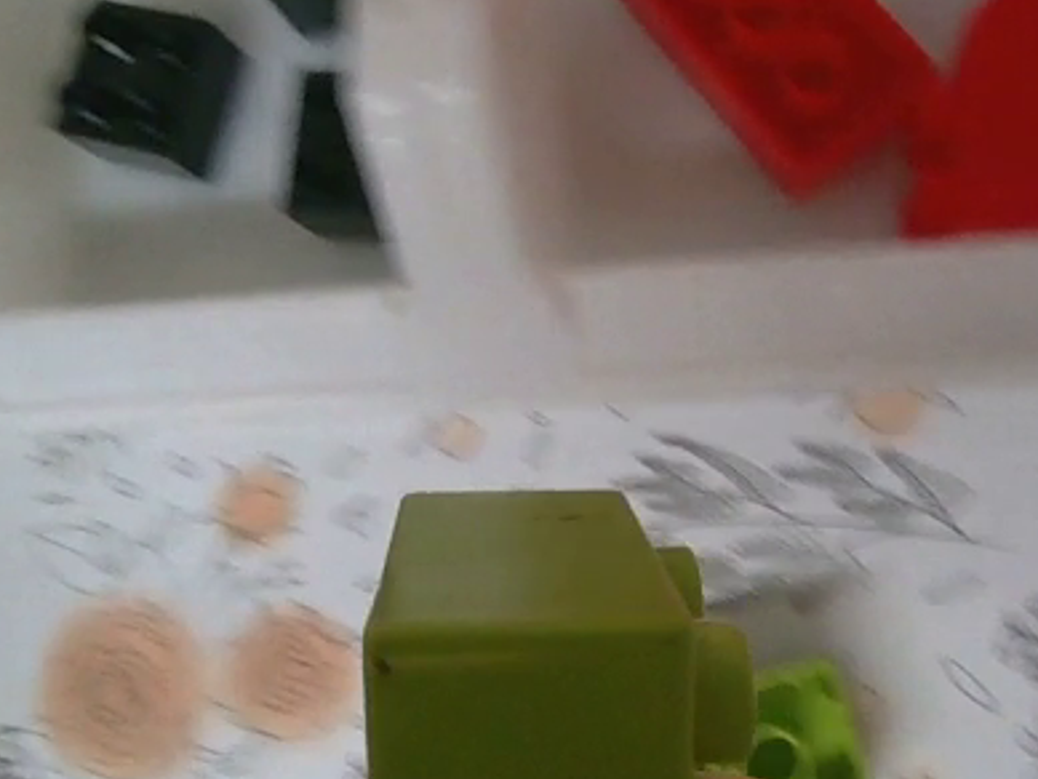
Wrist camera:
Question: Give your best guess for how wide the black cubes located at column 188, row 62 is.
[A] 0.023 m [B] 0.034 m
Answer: B

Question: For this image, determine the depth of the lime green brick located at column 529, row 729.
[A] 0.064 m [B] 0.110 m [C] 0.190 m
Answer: A

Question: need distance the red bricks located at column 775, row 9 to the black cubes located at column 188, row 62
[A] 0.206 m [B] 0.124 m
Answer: B

